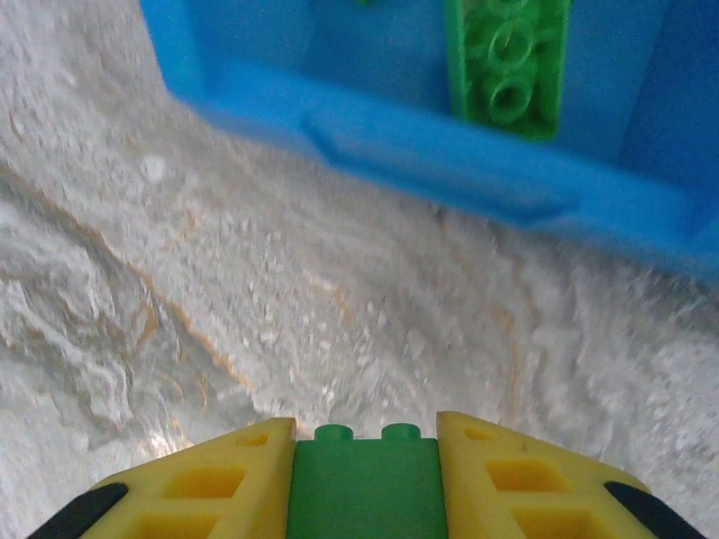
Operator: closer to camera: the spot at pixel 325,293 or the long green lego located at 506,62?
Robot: The long green lego located at 506,62.
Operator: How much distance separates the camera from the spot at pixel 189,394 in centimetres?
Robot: ~17.3 cm.
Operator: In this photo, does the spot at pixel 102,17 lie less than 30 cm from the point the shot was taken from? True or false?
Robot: True.
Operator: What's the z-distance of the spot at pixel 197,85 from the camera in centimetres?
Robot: ~11.2 cm.
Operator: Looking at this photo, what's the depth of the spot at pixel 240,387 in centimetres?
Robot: ~17.2 cm.
